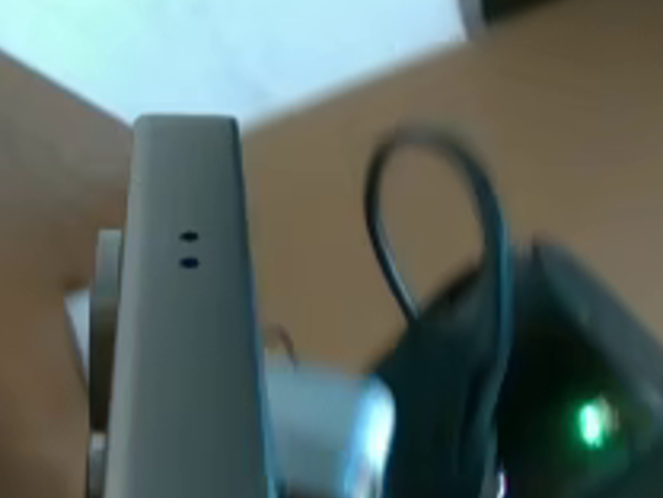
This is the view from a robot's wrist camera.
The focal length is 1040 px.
> I'm trying to tell which is farther from the camera, the surface at x=39, y=129 or the surface at x=202, y=183.
the surface at x=39, y=129
> Which is the more distant of the surface at x=352, y=119 and the surface at x=380, y=438?
the surface at x=352, y=119
> Which lies at the greater depth: the surface at x=524, y=442 or the surface at x=447, y=94?
the surface at x=447, y=94
> From this vantage point, how far off is the surface at x=527, y=352? Roughly is fine.
25 centimetres
> Give an estimate of the distance between the surface at x=524, y=442 and the surface at x=202, y=183. Roughly is fine.
17 centimetres
> Not the pixel distance, the real one: how far is the surface at x=527, y=352 from the surface at x=380, y=438? Roughly is fine.
9 centimetres
